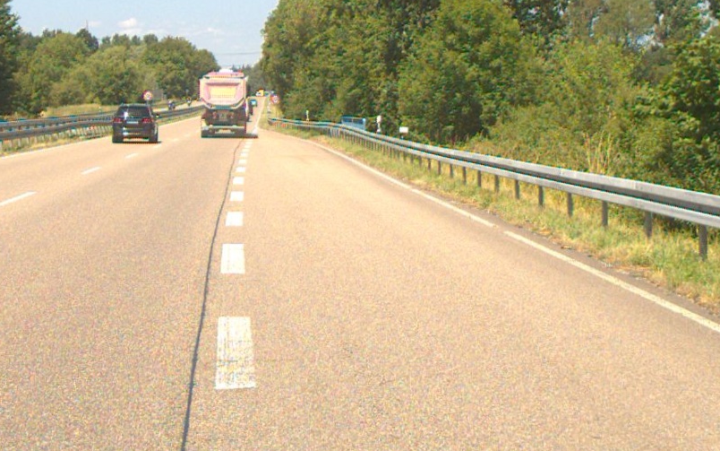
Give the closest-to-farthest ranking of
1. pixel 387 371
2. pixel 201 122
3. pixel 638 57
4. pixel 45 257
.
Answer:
pixel 387 371, pixel 45 257, pixel 638 57, pixel 201 122

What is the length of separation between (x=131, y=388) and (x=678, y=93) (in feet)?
47.1

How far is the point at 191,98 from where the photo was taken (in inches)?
3055

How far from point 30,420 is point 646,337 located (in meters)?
4.93

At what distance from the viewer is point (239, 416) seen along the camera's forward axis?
739 cm

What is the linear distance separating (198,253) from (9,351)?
6400mm

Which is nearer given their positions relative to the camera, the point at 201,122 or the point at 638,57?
the point at 638,57

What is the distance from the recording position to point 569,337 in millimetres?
10324

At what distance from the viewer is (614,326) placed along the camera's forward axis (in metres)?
11.0

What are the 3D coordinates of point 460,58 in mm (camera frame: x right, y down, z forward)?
(3468, -5474, 50097)

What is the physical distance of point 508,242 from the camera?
17693mm

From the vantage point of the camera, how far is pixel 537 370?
896cm

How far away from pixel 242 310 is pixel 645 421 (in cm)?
428

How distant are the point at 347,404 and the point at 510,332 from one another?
300 cm

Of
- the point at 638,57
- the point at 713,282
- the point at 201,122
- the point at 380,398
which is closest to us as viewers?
the point at 380,398

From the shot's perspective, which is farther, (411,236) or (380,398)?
(411,236)

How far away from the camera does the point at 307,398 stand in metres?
7.90

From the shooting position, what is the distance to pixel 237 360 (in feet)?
29.5

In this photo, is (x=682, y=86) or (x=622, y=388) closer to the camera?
(x=622, y=388)

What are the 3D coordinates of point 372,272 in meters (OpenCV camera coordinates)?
(0.11, 0.43, 14.17)

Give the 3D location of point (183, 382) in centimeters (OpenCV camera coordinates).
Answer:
(-102, 86, 834)

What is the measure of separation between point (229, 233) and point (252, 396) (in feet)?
34.2

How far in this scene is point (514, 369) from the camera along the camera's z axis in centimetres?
896
